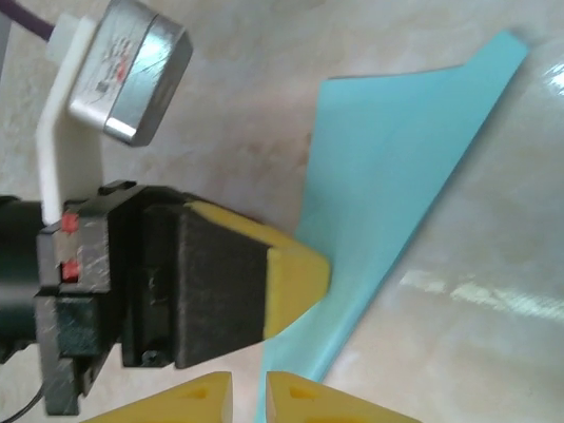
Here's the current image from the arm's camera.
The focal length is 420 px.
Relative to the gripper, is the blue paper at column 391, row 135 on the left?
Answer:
Nope.
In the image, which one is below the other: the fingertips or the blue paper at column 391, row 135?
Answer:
The fingertips.
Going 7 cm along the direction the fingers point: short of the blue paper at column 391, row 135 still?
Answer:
Yep.
